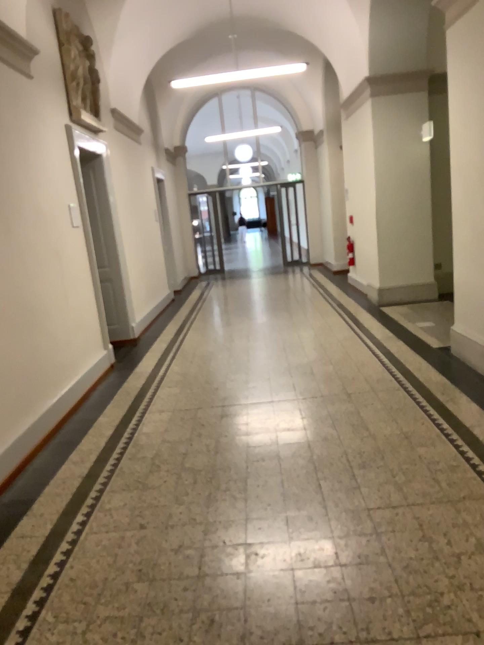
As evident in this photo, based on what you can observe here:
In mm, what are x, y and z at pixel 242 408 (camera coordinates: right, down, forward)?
(-7, 679, 4102)

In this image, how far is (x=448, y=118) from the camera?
4434 mm

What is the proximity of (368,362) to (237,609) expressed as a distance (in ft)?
10.3

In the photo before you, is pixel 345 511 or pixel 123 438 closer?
pixel 345 511

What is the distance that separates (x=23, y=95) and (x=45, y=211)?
2.94ft

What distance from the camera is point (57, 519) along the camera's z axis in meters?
2.77

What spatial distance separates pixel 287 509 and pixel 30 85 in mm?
3768

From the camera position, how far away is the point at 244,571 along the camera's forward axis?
2240mm

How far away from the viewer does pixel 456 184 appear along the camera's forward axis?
4379mm

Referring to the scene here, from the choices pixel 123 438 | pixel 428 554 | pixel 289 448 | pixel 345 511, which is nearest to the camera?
pixel 428 554

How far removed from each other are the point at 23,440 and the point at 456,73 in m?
4.22

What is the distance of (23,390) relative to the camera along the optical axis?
370 centimetres

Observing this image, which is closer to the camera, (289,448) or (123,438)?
(289,448)

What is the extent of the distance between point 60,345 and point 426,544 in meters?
3.24

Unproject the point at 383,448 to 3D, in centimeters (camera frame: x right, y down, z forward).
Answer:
(85, 77, 320)

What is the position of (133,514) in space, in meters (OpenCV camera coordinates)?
(-0.57, 1.01, 2.77)

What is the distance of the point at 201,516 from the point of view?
8.81 ft

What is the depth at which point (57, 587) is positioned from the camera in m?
2.26

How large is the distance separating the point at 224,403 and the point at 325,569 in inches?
83.9

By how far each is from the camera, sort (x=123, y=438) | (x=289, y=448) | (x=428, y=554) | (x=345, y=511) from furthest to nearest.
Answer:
(x=123, y=438)
(x=289, y=448)
(x=345, y=511)
(x=428, y=554)

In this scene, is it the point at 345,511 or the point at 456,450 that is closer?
the point at 345,511

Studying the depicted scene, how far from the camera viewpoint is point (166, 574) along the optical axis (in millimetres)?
2271

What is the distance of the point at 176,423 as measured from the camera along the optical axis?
3926 millimetres
